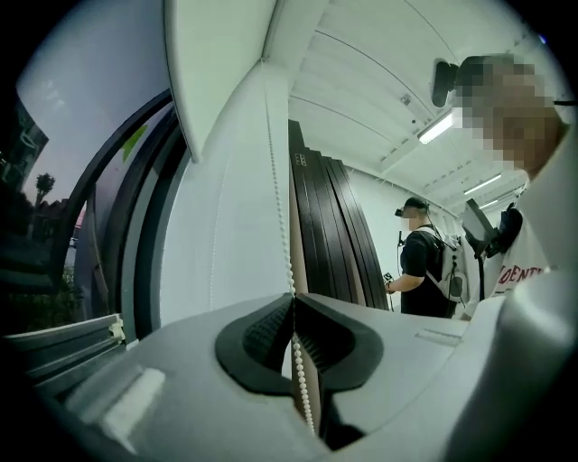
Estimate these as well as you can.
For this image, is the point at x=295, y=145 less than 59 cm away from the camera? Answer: yep
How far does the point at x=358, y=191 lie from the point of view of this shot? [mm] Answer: roughly 1911 mm
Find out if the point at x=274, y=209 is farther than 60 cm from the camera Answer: nope
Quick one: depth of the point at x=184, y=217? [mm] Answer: roughly 226 mm
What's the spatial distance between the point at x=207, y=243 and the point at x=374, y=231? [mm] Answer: roughly 2056 mm
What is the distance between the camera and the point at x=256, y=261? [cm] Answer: roughly 24.5 cm
